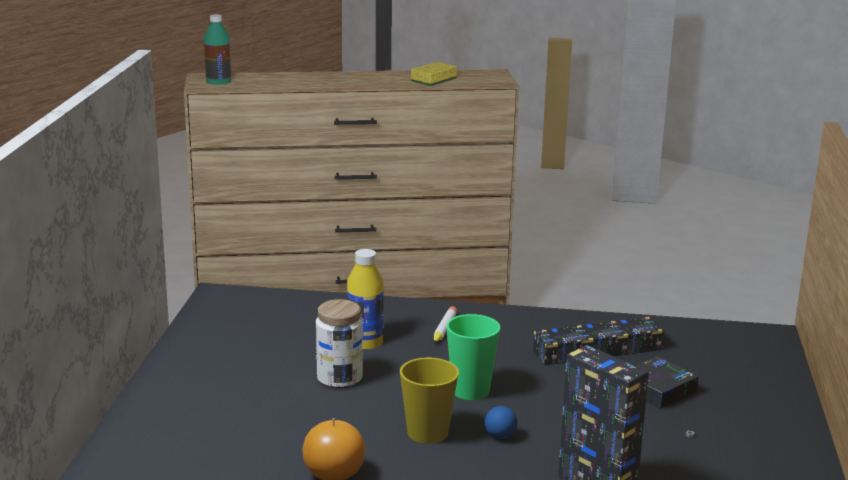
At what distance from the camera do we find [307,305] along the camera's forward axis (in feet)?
6.67

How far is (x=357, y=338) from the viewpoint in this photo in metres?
1.76

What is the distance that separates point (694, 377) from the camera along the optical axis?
1777 millimetres

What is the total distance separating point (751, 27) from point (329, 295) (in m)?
3.28

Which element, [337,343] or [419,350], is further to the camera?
[419,350]

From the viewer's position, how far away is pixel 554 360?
1.86 meters

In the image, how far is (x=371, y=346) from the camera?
1.90m

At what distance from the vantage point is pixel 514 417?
1.65 meters

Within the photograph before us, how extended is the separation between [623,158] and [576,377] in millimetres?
3310

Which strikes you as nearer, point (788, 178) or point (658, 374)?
point (658, 374)

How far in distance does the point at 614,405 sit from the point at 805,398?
43.6cm

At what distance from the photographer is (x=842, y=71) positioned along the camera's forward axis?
4709mm

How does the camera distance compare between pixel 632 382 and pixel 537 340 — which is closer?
pixel 632 382

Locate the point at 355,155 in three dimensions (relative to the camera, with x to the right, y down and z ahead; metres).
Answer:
(-0.185, -0.228, 3.406)

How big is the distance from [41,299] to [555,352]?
2.391 feet

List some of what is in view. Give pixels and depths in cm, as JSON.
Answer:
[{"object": "box", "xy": [602, 417], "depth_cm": 149.9}, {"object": "bottle", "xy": [367, 296], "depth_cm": 186.1}]

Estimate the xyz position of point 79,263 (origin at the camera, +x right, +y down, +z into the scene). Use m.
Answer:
(-0.476, 0.032, 1.742)

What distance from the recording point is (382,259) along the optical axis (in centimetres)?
353.2
